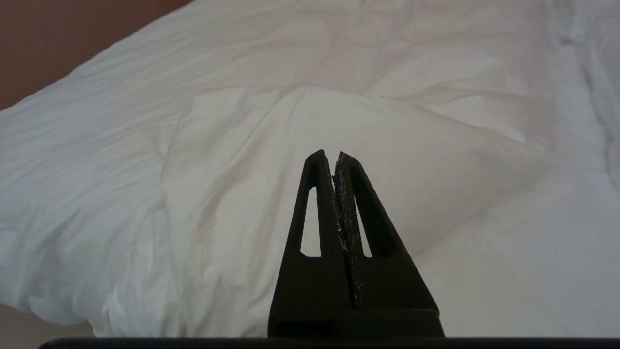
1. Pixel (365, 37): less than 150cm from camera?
Yep.
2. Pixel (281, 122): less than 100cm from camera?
Yep.
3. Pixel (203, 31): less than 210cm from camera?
Yep.
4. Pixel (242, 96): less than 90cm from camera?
Yep.
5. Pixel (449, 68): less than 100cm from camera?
Yep.
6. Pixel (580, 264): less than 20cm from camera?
Nope.
